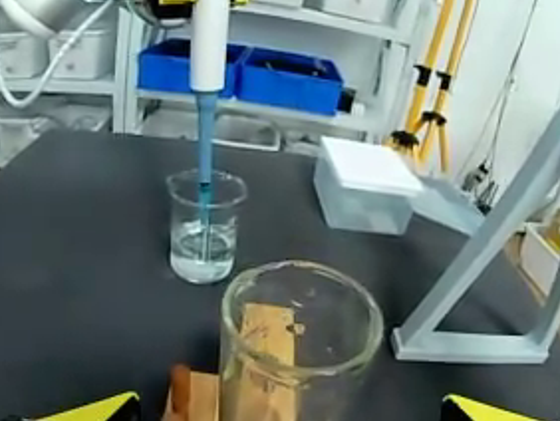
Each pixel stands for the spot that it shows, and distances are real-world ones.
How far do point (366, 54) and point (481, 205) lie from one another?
118.9cm

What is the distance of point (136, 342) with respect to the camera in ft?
0.95

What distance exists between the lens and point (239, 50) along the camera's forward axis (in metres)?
2.06

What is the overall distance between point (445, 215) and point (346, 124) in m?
1.35

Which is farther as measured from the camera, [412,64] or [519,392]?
[412,64]

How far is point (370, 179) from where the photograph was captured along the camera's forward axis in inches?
18.19

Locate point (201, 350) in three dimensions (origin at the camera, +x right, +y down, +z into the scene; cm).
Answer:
(-5.9, 10.3, 29.7)

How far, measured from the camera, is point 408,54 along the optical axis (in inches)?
63.01

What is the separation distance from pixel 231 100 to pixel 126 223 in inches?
53.37

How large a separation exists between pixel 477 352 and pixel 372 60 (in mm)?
2075

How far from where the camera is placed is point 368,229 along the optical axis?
488 mm

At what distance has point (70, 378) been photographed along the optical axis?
0.25 m

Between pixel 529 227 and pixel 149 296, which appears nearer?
pixel 149 296

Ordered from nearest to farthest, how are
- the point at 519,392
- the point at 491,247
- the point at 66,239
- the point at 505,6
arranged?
the point at 491,247
the point at 519,392
the point at 66,239
the point at 505,6

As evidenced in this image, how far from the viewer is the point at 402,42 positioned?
1.58m

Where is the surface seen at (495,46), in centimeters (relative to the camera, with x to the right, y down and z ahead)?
(122.9, -98.4, 207.8)

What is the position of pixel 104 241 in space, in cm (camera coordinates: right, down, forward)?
(-17.4, 2.7, 38.9)

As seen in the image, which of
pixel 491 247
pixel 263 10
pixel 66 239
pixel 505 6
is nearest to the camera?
pixel 491 247

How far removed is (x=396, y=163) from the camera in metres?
0.52

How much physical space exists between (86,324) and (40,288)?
0.208 feet

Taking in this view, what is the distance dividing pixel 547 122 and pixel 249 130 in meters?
1.92

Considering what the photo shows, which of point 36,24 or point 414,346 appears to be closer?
point 414,346

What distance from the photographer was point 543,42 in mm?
2058
